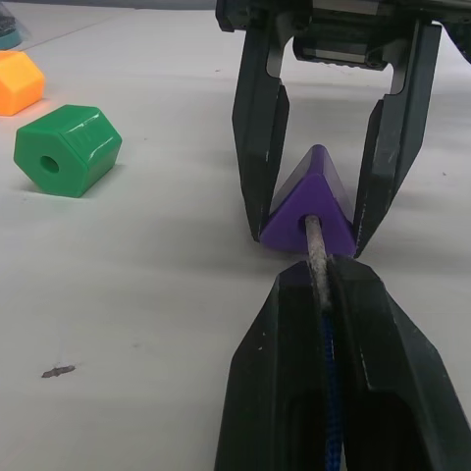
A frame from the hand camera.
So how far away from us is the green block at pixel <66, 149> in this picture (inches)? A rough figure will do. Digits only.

6

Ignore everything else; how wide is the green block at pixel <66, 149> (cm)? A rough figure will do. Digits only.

4

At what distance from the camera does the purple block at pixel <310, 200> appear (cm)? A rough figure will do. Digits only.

12

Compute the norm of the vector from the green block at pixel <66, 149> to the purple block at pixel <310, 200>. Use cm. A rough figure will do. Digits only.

10

